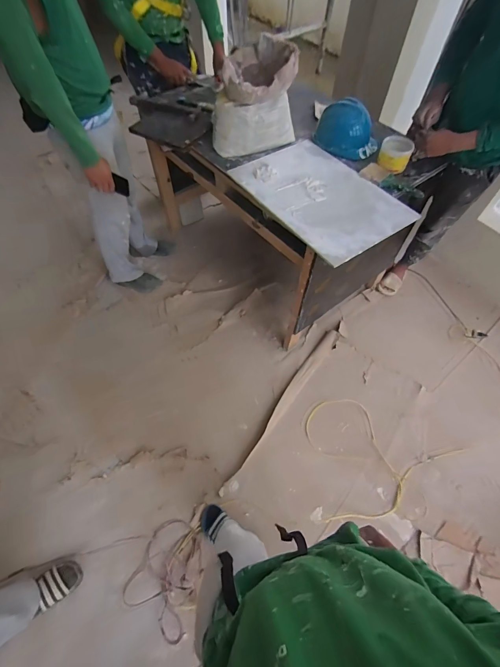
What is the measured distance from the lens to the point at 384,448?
4.661 ft

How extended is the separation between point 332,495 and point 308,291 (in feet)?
2.798

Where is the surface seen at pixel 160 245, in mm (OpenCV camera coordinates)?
(-562, -554, 1993)

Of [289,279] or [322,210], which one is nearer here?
[322,210]

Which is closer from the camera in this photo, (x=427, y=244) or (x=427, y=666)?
(x=427, y=666)

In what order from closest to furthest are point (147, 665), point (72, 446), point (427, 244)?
point (147, 665)
point (72, 446)
point (427, 244)

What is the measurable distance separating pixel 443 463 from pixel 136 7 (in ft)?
7.835

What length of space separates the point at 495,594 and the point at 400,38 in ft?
8.046

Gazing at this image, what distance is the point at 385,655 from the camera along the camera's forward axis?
0.788ft

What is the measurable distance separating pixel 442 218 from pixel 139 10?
5.290 feet

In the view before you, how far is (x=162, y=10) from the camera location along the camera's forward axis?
1.422 meters

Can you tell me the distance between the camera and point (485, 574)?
117.4 cm

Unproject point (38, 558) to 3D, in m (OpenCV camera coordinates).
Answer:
(-0.786, 0.837, 1.177)

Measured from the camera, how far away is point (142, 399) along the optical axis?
60.62 inches

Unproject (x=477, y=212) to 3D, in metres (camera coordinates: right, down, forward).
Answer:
(1.270, -0.673, 1.764)

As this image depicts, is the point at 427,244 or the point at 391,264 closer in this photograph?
the point at 427,244

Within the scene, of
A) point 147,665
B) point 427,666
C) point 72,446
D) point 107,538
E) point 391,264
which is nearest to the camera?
point 427,666

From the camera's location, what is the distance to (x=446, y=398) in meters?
1.516

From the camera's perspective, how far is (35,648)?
103.8 centimetres

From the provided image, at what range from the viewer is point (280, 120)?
1.169 m

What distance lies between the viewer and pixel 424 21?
60.22 inches

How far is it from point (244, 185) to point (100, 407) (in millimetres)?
1186

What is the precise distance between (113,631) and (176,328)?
4.059ft
